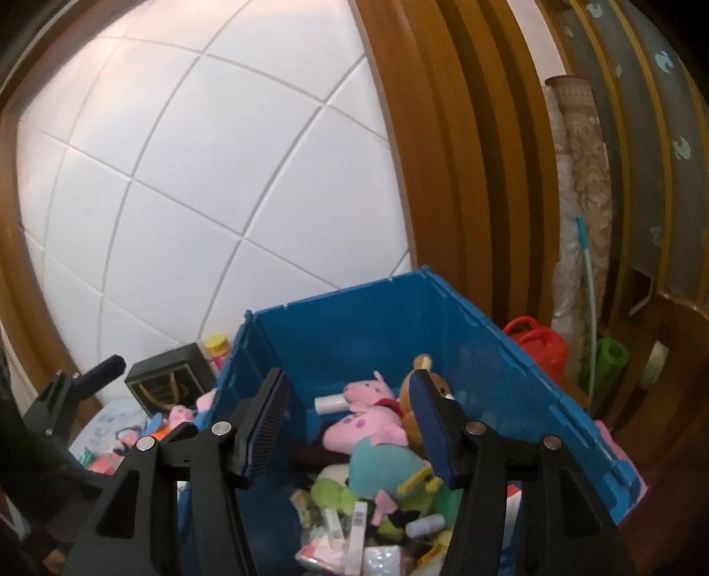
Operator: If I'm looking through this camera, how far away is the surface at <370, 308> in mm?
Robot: Maybe 603 mm.
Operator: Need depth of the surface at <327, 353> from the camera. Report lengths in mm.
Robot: I'd say 635 mm.
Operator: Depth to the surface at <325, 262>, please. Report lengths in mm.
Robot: About 753 mm from the camera.
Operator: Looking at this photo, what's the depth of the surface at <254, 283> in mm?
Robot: Depth: 749 mm.
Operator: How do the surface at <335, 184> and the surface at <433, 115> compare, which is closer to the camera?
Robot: The surface at <433, 115> sits closer.
